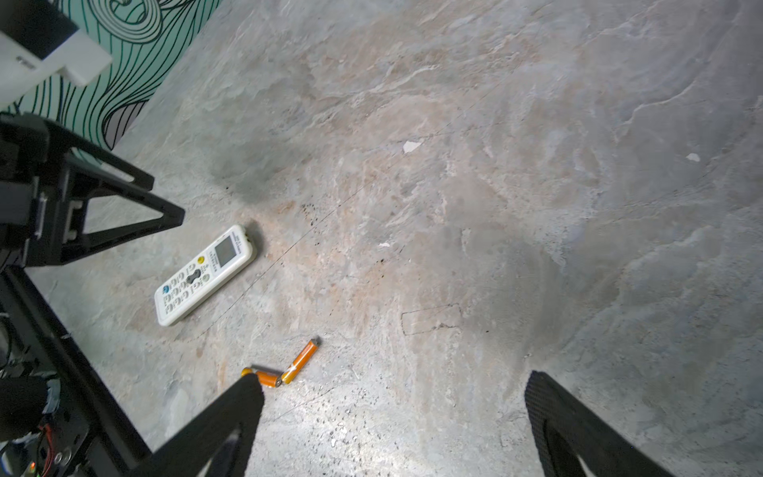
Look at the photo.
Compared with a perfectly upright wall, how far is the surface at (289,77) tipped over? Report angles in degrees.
90
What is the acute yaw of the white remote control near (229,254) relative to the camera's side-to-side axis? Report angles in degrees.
33
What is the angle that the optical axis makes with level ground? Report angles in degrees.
63
